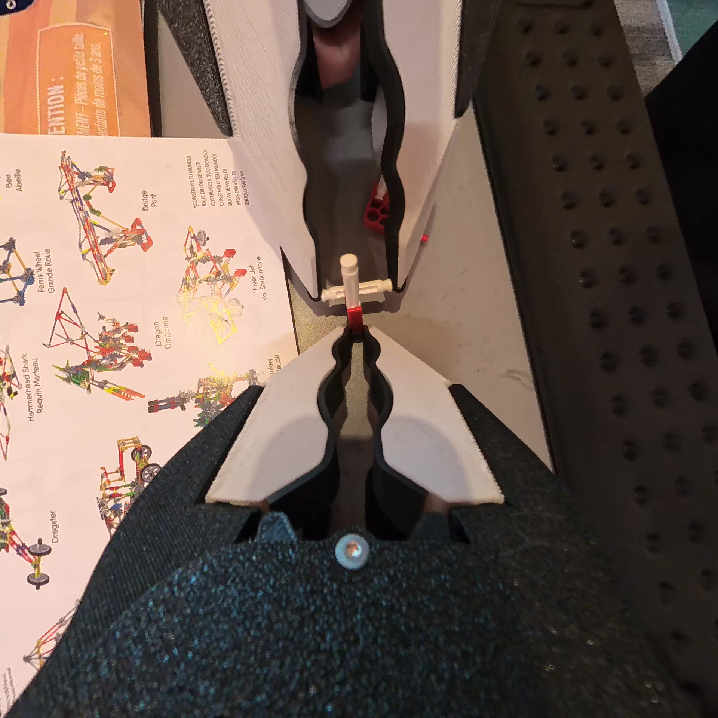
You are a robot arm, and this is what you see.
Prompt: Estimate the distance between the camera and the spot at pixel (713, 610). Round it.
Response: 0.14 meters

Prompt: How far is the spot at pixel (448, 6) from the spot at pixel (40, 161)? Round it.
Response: 0.17 meters

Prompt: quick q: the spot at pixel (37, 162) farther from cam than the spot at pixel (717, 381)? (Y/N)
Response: N

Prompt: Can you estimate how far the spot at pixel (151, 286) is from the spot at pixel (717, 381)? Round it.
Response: 0.28 meters

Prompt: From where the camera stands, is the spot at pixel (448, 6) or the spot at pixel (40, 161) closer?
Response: the spot at pixel (448, 6)

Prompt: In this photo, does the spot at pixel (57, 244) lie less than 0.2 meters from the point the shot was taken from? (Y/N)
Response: Y

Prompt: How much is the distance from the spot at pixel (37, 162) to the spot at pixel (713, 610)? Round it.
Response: 0.36 meters

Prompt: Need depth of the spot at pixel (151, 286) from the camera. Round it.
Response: 0.13 meters

